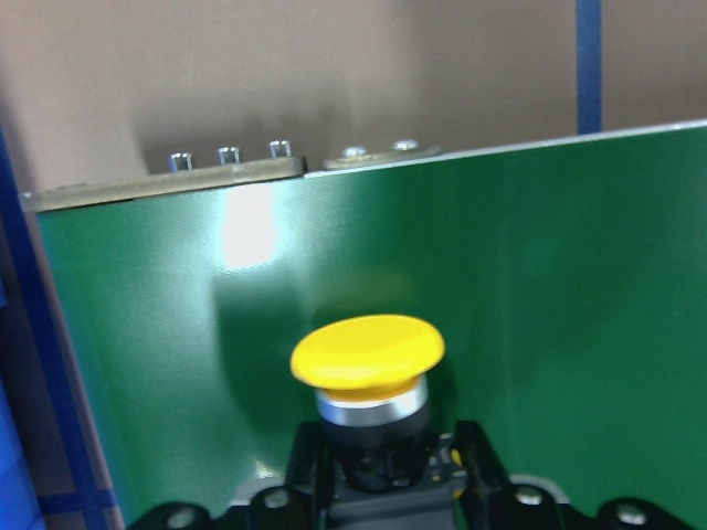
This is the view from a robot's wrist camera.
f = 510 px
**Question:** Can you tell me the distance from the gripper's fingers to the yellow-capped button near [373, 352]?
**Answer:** 4.4 cm, roughly.

